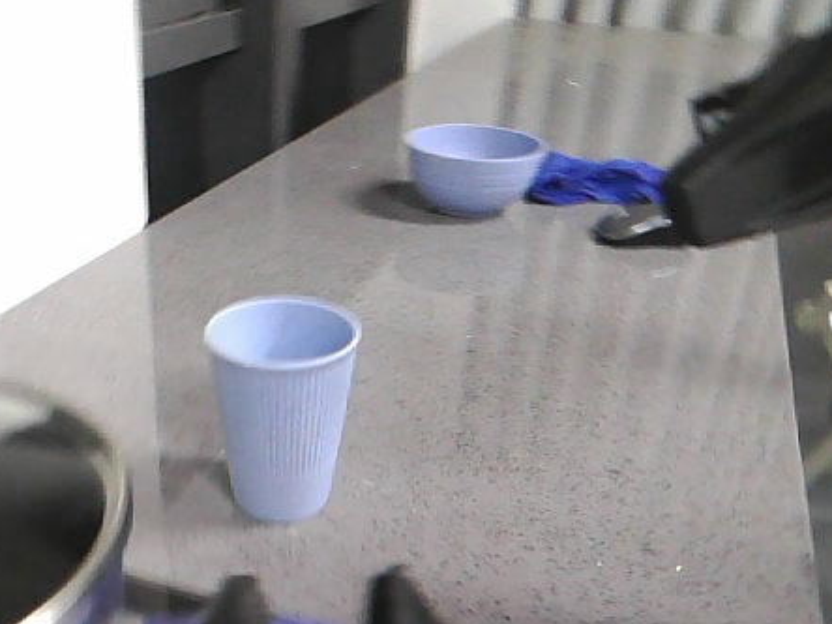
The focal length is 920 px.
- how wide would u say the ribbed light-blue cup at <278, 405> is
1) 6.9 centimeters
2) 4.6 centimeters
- 1
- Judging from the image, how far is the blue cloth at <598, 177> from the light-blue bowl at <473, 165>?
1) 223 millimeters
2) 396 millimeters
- 1
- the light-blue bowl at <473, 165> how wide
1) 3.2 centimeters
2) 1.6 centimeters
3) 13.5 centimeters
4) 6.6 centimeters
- 3
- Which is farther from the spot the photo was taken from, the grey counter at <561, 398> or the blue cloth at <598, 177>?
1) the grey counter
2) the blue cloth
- 2
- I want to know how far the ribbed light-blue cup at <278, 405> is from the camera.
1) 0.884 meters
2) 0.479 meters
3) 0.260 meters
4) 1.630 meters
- 2
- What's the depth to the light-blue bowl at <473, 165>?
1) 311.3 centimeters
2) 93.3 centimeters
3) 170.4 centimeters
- 2
